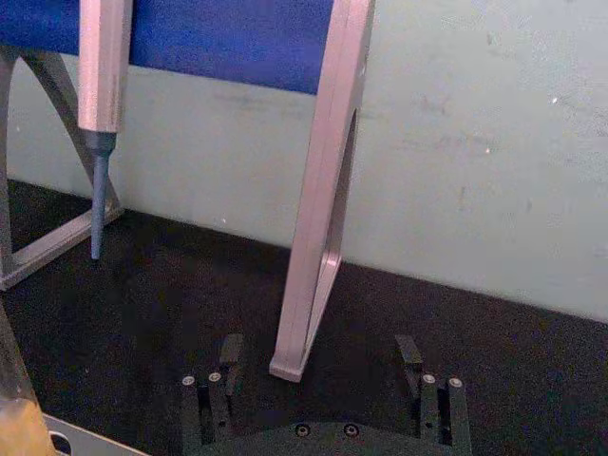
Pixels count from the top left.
Please report the distance between the lens and the spot at pixel x=435, y=211.
A. 38.2 centimetres
B. 17.4 centimetres
C. 83.7 centimetres
Answer: A
As seen in the photo, which lies farther from the camera: the spot at pixel x=531, y=233 or the spot at pixel x=402, y=409?
A. the spot at pixel x=402, y=409
B. the spot at pixel x=531, y=233
Answer: B
How far is the spot at pixel x=422, y=198 from me, looking through this camera?
A. 86.3 centimetres
B. 57.1 centimetres
C. 37.8 centimetres
Answer: C
